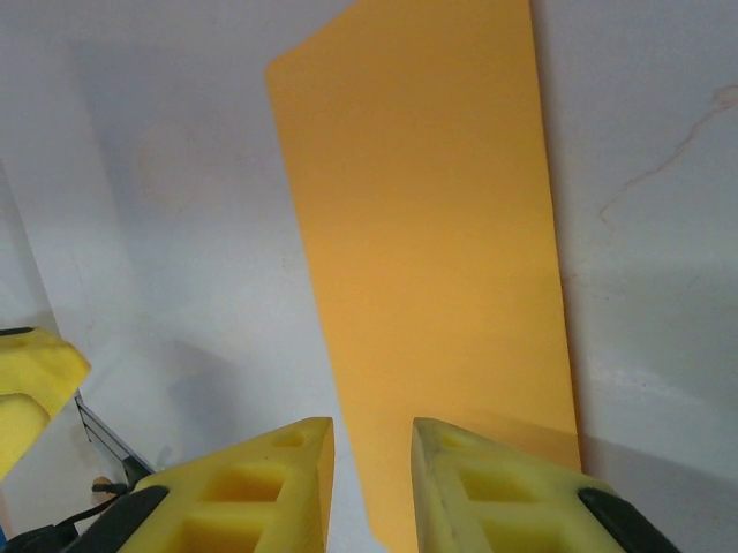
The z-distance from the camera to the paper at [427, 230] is 13.0 cm.
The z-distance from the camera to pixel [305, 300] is 18.3 cm.
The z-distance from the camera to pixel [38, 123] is 38.3 cm.
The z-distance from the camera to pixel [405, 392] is 15.7 cm.
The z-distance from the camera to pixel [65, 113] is 32.6 cm.
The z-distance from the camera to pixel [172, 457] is 38.9 cm.
